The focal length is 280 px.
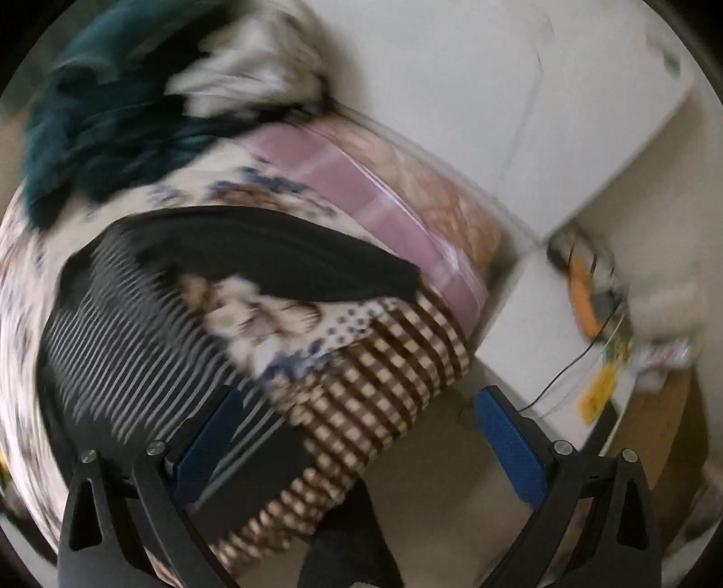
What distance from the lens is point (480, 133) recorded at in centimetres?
40.1

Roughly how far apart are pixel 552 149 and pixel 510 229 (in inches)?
7.92

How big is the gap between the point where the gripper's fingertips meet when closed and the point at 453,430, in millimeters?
767

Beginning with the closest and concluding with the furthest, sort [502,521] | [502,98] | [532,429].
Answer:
[532,429] < [502,98] < [502,521]

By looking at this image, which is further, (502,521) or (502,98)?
(502,521)

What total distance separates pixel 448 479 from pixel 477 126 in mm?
912

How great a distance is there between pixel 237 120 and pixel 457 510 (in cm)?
119.1

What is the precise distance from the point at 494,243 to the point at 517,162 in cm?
16.1

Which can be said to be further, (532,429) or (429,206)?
(429,206)

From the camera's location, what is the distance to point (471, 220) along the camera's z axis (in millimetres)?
442

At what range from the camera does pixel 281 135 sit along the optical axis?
1.496ft

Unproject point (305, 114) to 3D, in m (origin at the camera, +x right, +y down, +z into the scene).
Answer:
(-0.121, -0.396, 0.468)

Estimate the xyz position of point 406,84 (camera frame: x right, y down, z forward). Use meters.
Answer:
(0.082, -0.421, 0.404)

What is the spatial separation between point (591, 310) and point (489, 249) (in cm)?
24.1

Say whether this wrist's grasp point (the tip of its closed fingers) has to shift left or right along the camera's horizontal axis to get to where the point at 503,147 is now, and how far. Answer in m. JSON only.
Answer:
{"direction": "right", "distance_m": 0.248}

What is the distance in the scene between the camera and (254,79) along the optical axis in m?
0.357

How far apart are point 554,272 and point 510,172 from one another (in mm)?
206

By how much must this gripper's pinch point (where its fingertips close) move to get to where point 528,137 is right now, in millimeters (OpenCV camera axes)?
(275, -318, 212)

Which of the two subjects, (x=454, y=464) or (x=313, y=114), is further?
(x=454, y=464)

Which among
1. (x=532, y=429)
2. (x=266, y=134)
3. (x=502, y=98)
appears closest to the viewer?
(x=532, y=429)

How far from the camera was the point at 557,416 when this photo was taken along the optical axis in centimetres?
36.7

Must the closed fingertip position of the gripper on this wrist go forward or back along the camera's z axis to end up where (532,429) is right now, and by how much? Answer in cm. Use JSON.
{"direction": "back", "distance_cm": 5.1}

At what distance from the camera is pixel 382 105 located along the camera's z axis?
18.42 inches

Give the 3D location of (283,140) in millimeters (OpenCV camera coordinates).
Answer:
(-156, -318, 454)

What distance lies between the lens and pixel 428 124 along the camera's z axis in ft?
1.484

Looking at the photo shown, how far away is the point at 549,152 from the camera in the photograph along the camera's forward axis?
1.094ft

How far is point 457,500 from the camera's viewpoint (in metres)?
0.683
